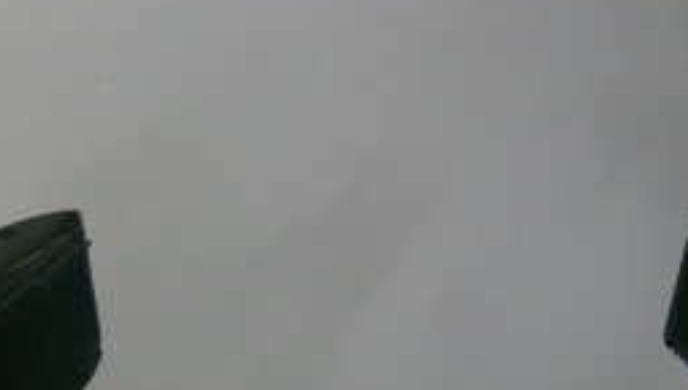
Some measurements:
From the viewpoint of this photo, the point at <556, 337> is 23.1 centimeters away.
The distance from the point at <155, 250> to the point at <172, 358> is 4.9 centimeters.
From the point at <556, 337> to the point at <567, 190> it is 6.7 centimeters.
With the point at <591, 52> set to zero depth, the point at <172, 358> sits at -6.8 centimeters.
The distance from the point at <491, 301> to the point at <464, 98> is 10.1 centimeters.
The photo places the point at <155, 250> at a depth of 25.3 centimeters.
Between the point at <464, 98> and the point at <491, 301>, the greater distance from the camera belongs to the point at <464, 98>.
